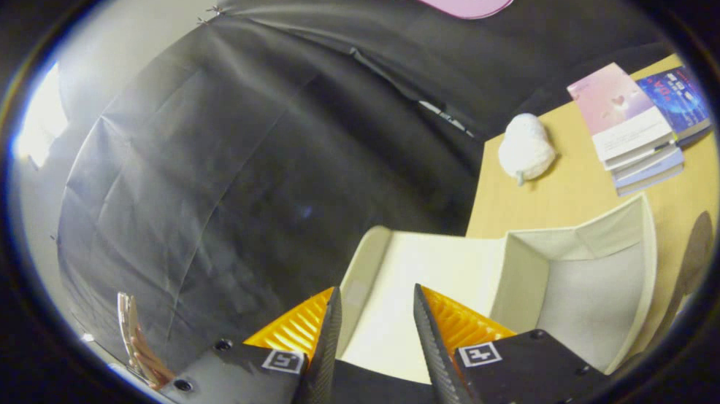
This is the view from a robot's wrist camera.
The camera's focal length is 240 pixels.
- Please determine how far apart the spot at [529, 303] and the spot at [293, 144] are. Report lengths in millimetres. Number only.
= 696
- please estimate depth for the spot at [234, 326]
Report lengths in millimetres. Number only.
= 559
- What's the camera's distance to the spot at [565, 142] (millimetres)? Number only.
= 375
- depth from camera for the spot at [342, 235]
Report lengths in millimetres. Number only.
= 651
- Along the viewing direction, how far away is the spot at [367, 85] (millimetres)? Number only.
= 697
